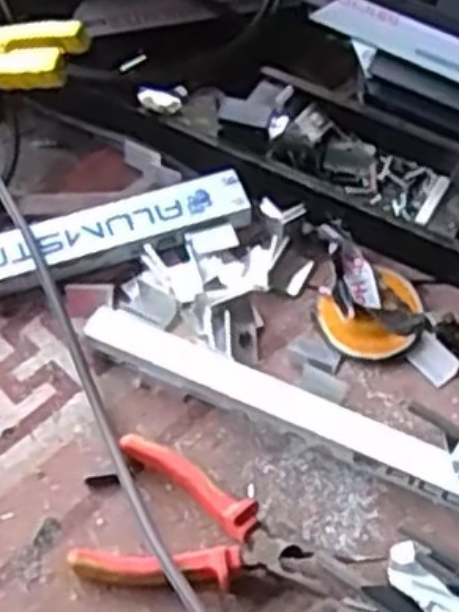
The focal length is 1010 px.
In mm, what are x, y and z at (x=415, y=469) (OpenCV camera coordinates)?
(126, 110, 673)

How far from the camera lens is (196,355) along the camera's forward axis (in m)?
0.719

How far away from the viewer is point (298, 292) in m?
0.772

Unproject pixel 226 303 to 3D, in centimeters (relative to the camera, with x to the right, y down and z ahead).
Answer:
(-0.2, -0.2, 75.4)

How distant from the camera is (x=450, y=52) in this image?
2.631 ft

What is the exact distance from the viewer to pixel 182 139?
0.825 m

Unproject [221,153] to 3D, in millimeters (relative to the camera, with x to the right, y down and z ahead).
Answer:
(-6, -120, 802)

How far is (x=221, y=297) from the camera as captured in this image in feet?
2.466

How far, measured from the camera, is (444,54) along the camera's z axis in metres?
0.805

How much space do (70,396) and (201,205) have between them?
0.179 meters

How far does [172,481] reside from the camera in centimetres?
67.4

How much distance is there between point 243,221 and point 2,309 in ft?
0.635

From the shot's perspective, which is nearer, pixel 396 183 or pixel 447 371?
pixel 447 371

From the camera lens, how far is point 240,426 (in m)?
0.710

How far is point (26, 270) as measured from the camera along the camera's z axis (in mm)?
754

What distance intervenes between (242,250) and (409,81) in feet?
0.682

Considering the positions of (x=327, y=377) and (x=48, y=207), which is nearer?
(x=327, y=377)

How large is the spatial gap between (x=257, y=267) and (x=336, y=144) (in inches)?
5.64

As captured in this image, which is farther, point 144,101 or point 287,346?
point 144,101

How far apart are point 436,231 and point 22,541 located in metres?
0.374

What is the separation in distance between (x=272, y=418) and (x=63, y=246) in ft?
0.670
